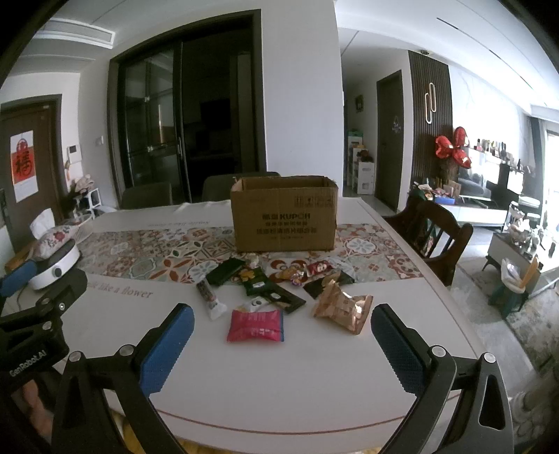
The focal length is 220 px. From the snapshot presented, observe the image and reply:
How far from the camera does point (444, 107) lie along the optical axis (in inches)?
69.03

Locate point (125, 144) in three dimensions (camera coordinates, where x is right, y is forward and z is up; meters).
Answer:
(-1.539, 1.529, 0.939)

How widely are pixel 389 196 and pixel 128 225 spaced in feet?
10.785

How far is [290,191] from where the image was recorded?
0.433 m

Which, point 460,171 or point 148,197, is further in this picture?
point 460,171

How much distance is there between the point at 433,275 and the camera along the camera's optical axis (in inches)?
14.87

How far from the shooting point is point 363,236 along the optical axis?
56.1cm

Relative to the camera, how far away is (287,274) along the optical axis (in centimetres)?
39.5

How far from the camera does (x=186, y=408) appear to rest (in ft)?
0.587

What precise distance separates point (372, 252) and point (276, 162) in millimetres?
1271

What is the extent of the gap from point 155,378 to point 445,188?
3.000 meters

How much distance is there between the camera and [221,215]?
2.488ft

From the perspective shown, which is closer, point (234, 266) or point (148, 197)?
point (234, 266)

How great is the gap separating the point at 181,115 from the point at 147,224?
1292 mm

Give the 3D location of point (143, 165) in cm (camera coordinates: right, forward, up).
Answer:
(-134.9, 167.4, 73.0)

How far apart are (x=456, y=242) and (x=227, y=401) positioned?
0.657m

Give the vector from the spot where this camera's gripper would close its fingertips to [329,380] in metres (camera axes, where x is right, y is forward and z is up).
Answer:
(0.056, 0.091, -0.135)

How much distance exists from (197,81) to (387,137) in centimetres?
281.3

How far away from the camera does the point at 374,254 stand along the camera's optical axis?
18.73 inches

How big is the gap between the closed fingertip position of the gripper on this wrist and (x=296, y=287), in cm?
26.3

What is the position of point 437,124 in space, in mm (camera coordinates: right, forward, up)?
(1933, 1884, 1458)

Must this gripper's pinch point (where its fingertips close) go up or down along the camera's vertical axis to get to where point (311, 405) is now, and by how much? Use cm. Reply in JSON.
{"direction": "down", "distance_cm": 15.1}

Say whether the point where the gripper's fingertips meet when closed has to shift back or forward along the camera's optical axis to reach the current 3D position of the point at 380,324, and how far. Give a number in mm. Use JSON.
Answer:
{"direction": "back", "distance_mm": 37}

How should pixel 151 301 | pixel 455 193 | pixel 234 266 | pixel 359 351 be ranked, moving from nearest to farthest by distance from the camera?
pixel 359 351 → pixel 151 301 → pixel 234 266 → pixel 455 193

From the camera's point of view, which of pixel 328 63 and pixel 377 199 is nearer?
pixel 328 63

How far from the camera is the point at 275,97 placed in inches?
52.40

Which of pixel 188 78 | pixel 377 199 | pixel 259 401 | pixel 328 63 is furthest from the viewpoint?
pixel 377 199
